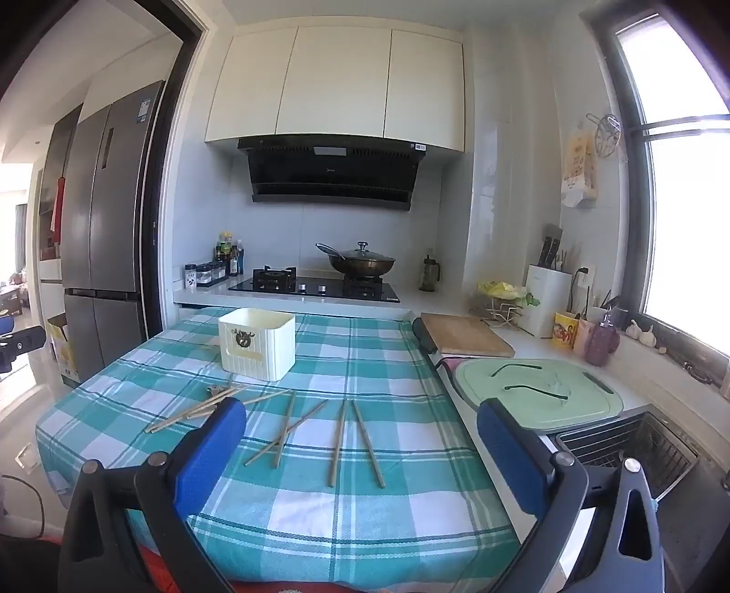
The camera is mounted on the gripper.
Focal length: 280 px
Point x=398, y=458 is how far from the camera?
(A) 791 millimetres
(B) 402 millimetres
B
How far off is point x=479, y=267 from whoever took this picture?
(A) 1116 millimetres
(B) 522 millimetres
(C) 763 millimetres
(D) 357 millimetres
A
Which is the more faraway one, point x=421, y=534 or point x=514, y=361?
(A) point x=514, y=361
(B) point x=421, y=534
A
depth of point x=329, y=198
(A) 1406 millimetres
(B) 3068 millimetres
A
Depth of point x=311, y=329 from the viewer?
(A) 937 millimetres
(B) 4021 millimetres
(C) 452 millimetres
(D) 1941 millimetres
A
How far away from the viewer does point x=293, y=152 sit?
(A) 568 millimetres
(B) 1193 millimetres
B
